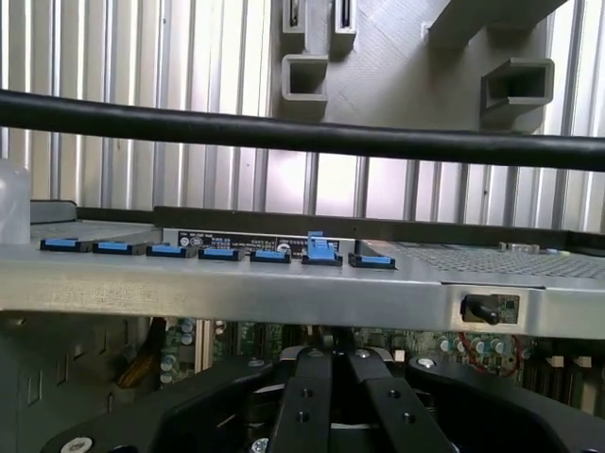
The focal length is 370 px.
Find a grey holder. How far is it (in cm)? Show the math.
Position in the image: (517, 89)
Edge pixels: (480, 94), (552, 94)
Span in pixels = 552 - 480 = 72 px
Real span: about 4.8 cm
Depth = focal length * real span / span in pixels = 370 * 4.8 / 72 = 24.7 cm
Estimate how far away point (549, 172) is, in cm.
29.4
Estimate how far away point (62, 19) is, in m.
0.281
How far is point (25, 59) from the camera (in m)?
0.282
